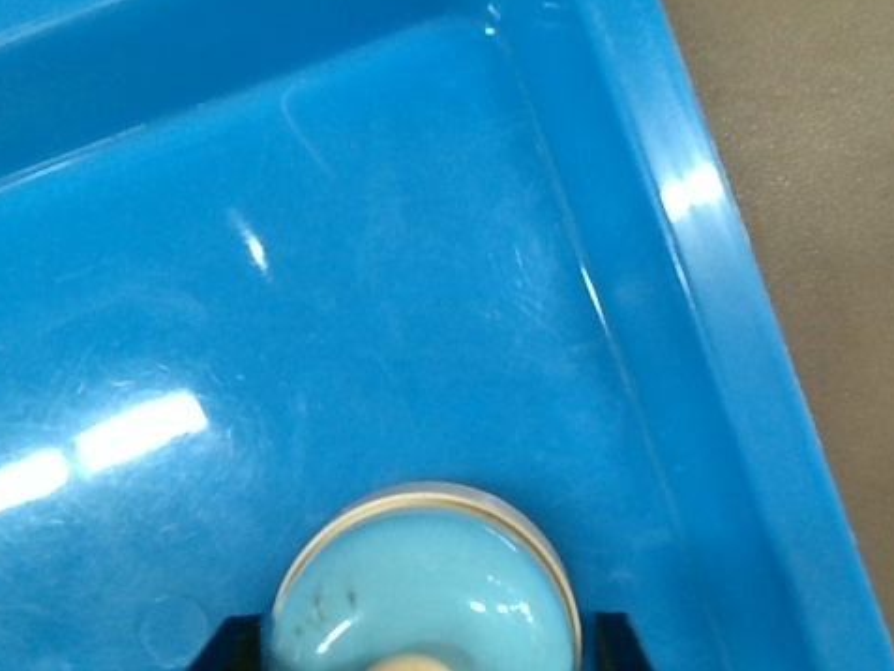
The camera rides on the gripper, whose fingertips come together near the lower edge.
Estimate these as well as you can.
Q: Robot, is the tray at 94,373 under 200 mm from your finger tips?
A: Yep.
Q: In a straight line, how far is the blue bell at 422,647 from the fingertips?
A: About 0.052 m.
